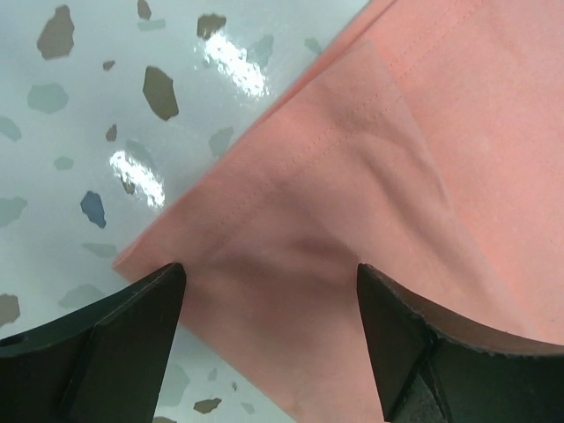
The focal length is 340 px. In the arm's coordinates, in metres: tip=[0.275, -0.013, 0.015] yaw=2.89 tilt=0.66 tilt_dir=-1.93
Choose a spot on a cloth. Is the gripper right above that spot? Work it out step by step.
Cloth: pixel (410, 159)
Spot straight below the gripper: (268, 266)
Error right in the picture ≈ 0.063 m
Error up in the picture ≈ 0.048 m
Picture right, in the arm's axes = (cos(yaw), sin(yaw)) = (cos(2.89), sin(2.89)) = (-0.969, 0.249)
Picture up, in the arm's axes = (-sin(yaw), cos(yaw)) = (-0.249, -0.969)
Move = error right * picture right + error up * picture up = 0.063 * (-0.969, 0.249) + 0.048 * (-0.249, -0.969) = (-0.073, -0.031) m
Goal = tip + move = (0.275, -0.013) + (-0.073, -0.031) = (0.202, -0.044) m
Distance to move = sqrt((-0.073)^2 + (-0.031)^2) = 0.079 m
Lined up (within 0.02 m)? 0.079 >= 0.02, so no
